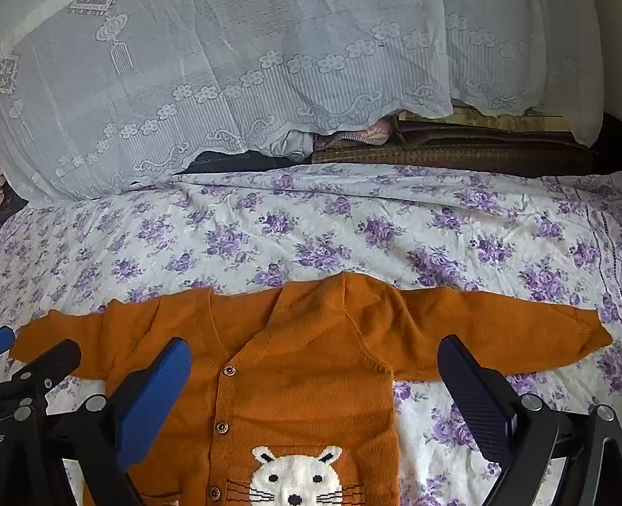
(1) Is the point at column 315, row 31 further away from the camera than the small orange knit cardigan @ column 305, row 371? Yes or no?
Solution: yes
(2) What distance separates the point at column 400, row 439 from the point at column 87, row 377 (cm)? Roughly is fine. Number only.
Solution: 36
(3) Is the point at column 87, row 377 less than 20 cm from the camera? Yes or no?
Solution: no
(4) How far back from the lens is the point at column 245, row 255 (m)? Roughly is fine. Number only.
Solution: 0.43
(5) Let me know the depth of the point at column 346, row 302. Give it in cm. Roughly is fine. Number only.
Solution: 32
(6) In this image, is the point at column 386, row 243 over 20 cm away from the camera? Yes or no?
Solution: yes
